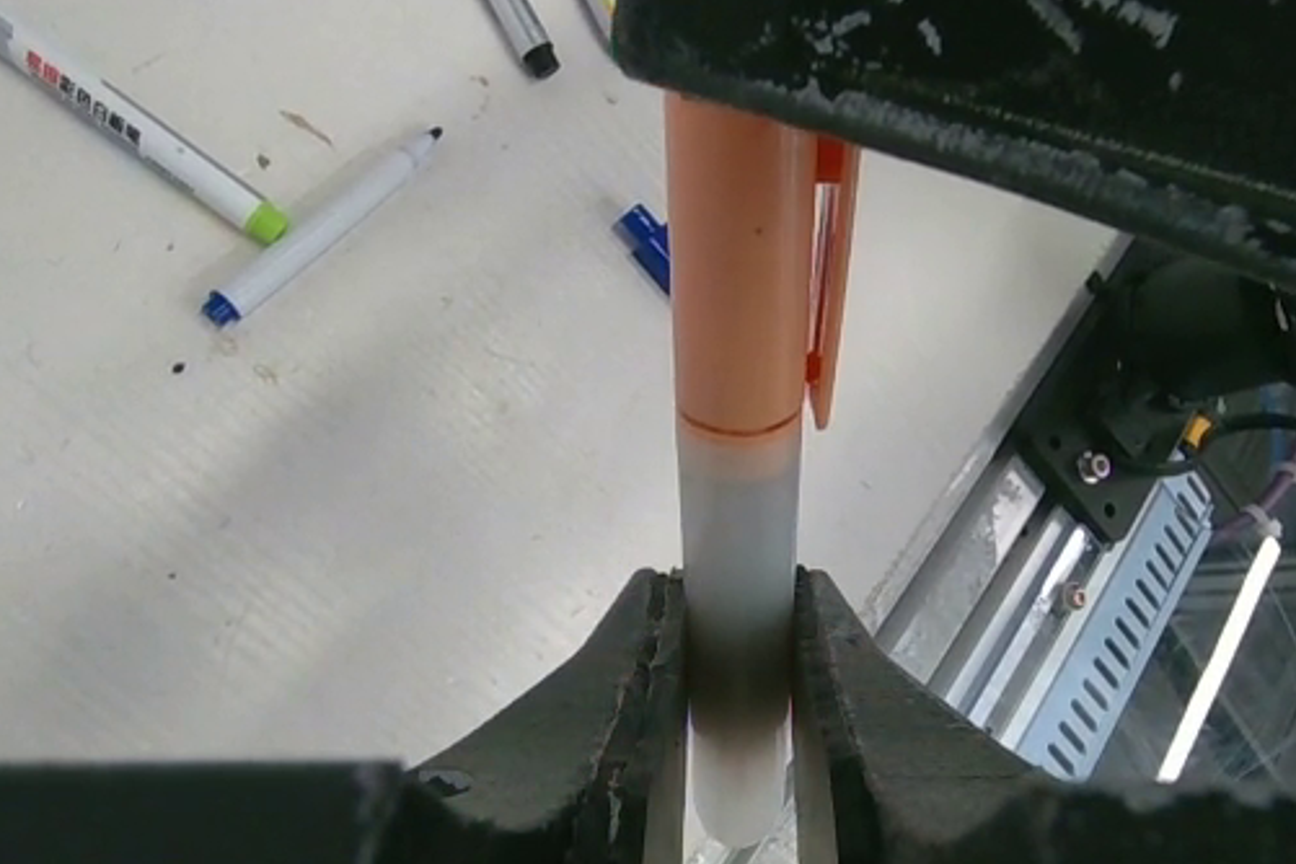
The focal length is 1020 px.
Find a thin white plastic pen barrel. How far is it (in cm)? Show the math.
Location: (394, 169)
Opposite edges: (212, 319), (441, 132)
Apparent size = sqrt((441 - 212)^2 + (319 - 132)^2) = 296 px
Physical size ≈ 8.5 cm
Depth = focal length * physical size / apparent size = 1020 * 8.5 / 296 = 29.3 cm
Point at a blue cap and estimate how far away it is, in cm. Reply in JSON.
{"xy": [648, 234], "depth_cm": 32.8}
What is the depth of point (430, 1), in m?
0.310
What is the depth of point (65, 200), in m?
0.254
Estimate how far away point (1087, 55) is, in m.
0.064
